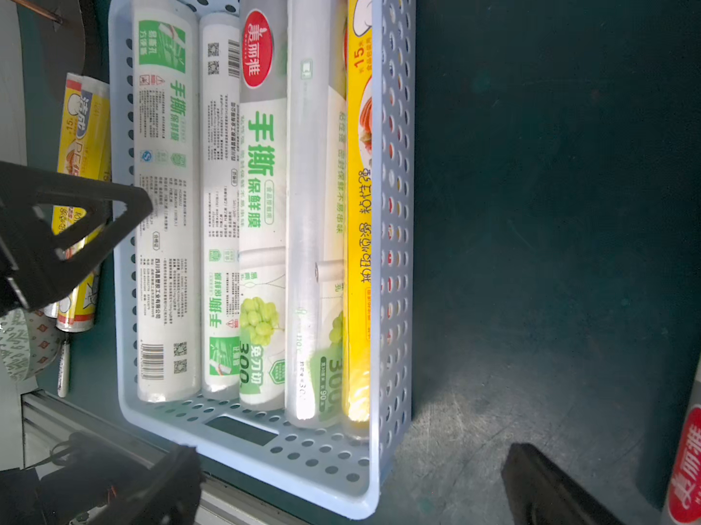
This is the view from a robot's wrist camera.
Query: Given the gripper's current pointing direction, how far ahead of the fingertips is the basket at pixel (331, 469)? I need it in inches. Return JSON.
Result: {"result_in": 2.6}
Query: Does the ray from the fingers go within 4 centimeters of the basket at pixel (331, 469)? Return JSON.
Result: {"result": false}
